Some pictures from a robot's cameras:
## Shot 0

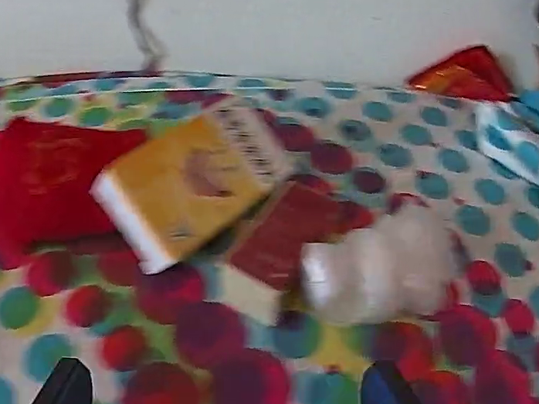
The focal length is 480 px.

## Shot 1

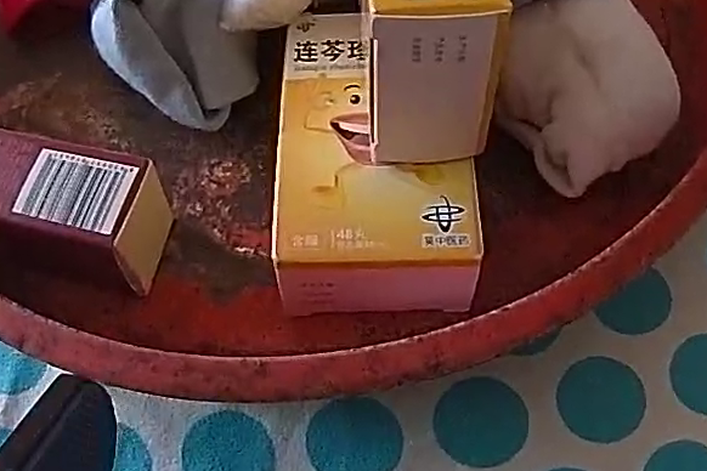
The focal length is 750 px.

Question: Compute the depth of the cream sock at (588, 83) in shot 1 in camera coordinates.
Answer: Estimated at 19.5 centimetres.

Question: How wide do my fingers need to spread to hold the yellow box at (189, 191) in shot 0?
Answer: Best guess: 5.4 centimetres.

